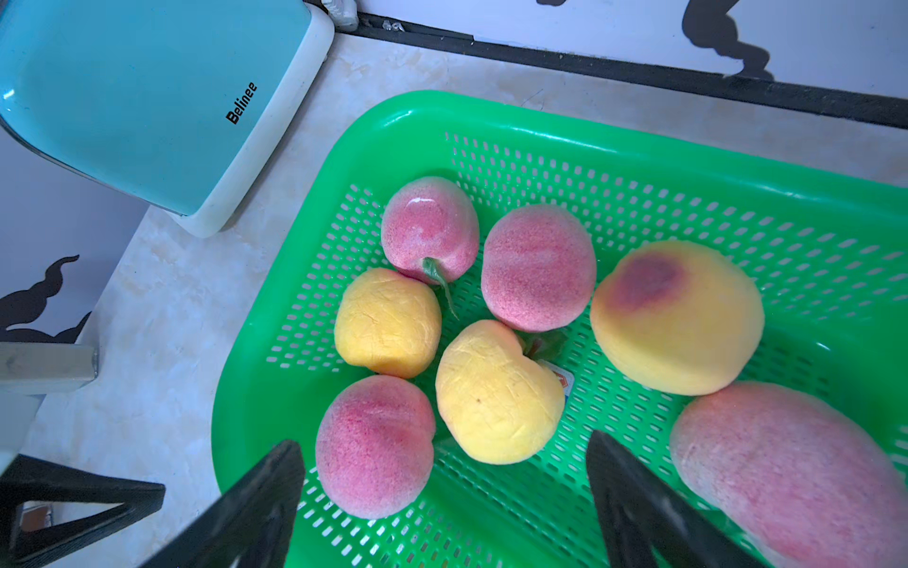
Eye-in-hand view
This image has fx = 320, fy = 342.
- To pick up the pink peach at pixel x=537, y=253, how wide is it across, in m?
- About 0.065 m.
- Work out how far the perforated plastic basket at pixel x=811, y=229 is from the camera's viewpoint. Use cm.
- About 14.1 cm.
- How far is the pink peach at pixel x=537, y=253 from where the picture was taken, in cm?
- About 18.0 cm.
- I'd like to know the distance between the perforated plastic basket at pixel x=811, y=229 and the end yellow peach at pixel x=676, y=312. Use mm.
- About 63 mm.
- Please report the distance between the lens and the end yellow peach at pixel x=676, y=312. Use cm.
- About 15.5 cm.
